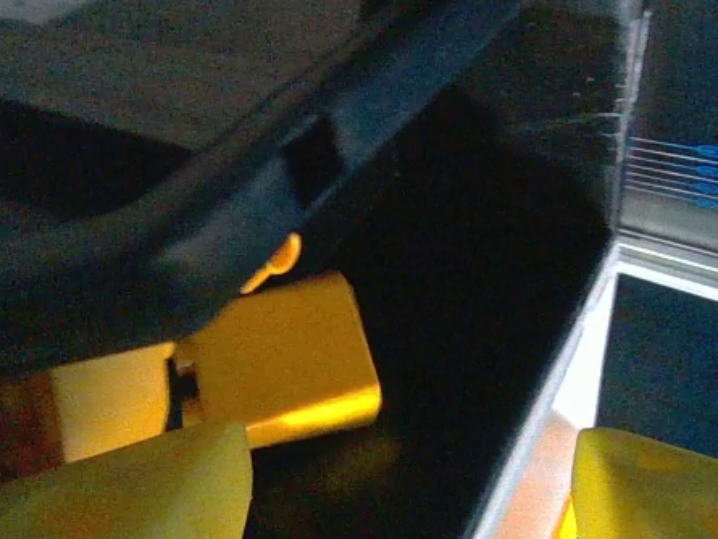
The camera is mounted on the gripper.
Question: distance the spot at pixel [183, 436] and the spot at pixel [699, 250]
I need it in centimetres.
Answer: It comes to 61.7 centimetres.

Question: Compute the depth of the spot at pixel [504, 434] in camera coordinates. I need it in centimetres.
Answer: Roughly 15.0 centimetres from the viewpoint.

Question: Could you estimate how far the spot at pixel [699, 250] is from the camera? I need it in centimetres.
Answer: Around 58.9 centimetres.

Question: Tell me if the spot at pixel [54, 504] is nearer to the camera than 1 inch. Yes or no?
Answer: no

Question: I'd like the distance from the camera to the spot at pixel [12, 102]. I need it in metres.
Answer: About 0.072 metres from the camera.

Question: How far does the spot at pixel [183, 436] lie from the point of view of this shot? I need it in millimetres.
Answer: Looks like 86 millimetres.

